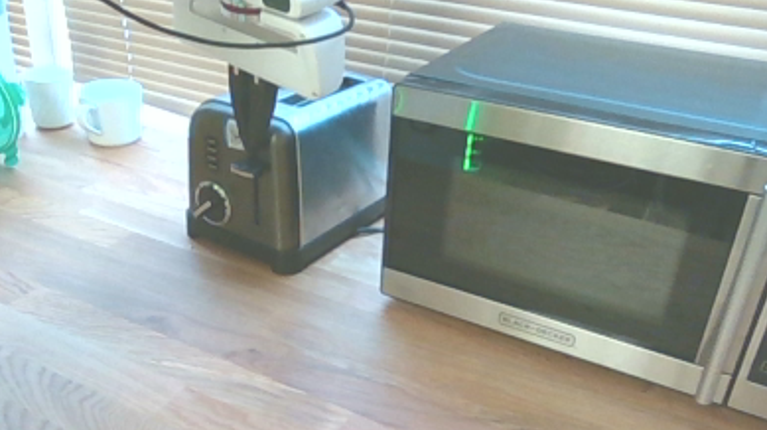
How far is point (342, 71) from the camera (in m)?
0.711
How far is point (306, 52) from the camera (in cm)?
69.0
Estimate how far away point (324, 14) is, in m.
0.681
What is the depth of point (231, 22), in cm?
74.1
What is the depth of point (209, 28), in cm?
76.4
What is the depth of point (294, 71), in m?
0.714
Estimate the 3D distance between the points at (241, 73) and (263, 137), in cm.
7.0
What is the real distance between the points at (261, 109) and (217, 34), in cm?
8.2
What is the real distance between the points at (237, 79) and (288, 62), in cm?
8.8
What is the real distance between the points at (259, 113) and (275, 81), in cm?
3.8
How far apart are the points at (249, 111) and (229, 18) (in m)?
0.095
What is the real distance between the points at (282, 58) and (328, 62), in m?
0.049
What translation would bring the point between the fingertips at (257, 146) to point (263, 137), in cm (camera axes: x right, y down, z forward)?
0.7, -0.8, -1.8
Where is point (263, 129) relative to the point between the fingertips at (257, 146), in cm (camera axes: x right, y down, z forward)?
0.8, -1.4, -2.7
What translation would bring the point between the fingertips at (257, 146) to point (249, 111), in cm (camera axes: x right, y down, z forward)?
-0.6, -3.1, -3.6
